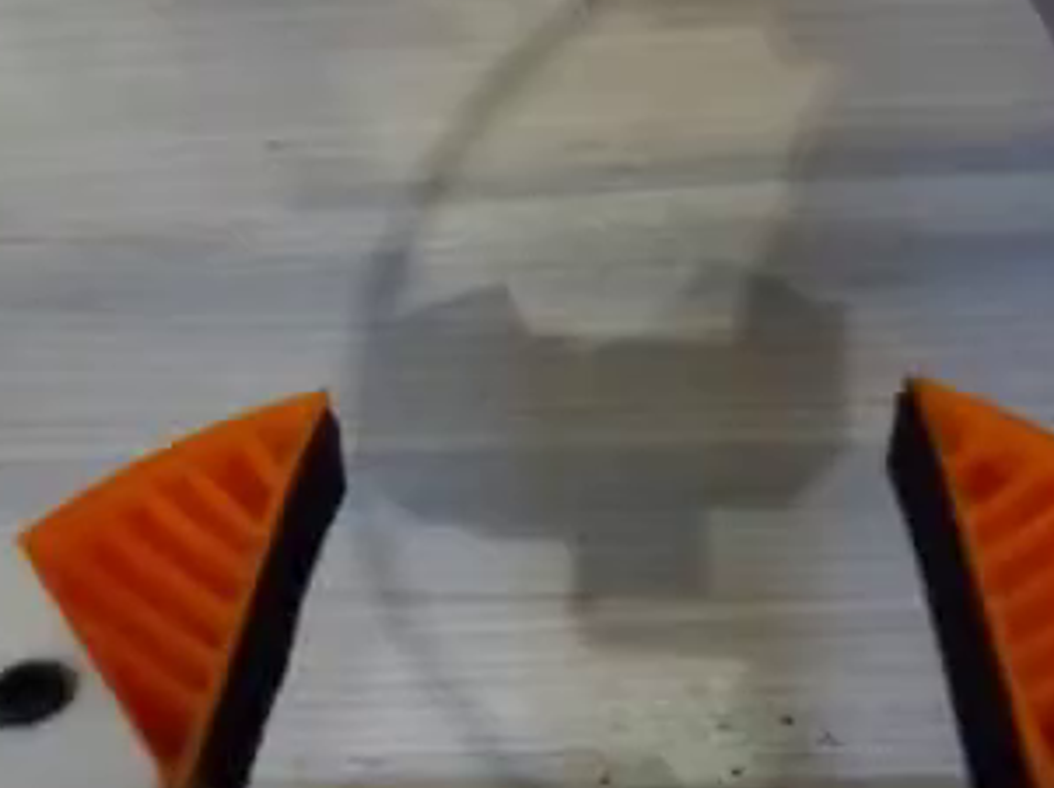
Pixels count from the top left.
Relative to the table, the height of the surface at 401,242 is 0 cm.
